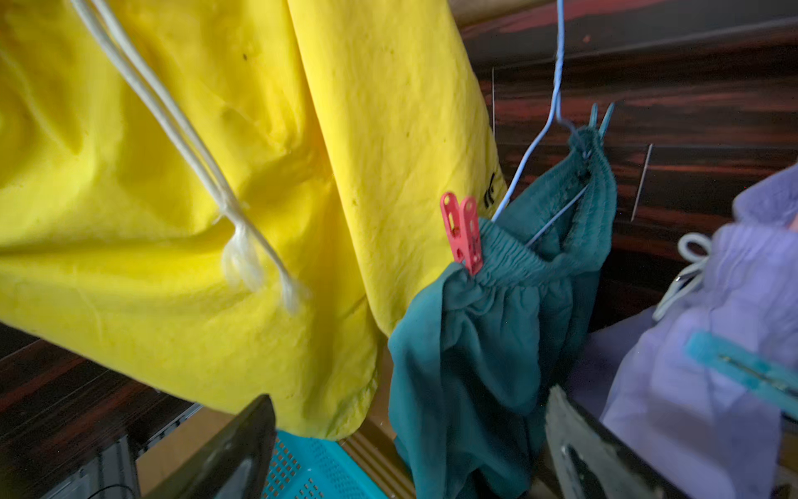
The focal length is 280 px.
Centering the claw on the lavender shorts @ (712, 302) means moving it 14.6 centimeters right and 0.6 centimeters up.
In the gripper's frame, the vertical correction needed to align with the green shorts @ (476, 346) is 7.4 centimeters down.
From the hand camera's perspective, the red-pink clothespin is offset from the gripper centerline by 1.4 centimeters up.
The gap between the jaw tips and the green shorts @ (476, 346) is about 13.6 centimeters.
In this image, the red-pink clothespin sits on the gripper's right.
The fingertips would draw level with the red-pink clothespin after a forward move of 10.3 centimeters.
